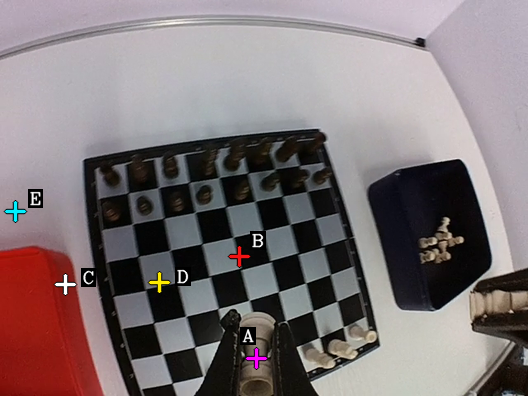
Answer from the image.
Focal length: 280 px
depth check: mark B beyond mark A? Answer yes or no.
yes
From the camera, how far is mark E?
23.1 centimetres
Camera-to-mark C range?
20.6 centimetres
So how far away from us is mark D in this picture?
24.4 centimetres
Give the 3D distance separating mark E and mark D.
18.5 centimetres
